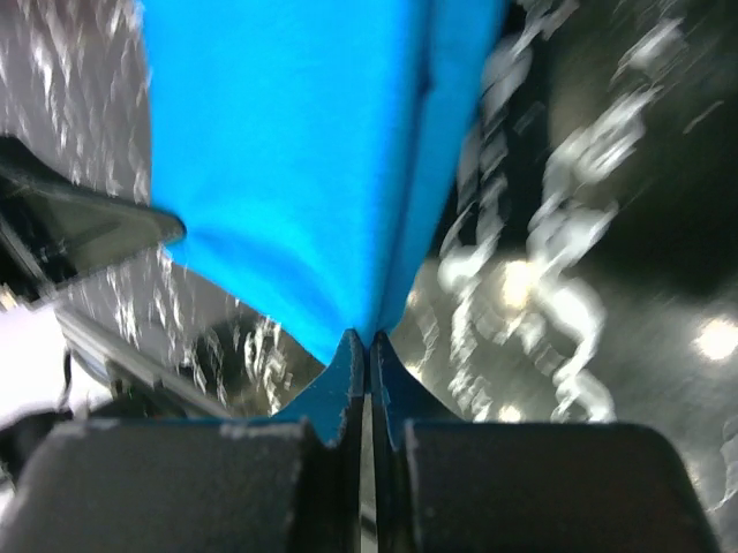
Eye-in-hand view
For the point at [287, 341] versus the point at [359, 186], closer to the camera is the point at [359, 186].
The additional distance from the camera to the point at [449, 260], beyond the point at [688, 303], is fifty-three millimetres.
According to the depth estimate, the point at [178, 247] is two hundred ninety-one millimetres from the camera.
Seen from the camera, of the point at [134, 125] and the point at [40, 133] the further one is the point at [40, 133].
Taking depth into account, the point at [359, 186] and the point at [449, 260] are fifty-five millimetres apart.
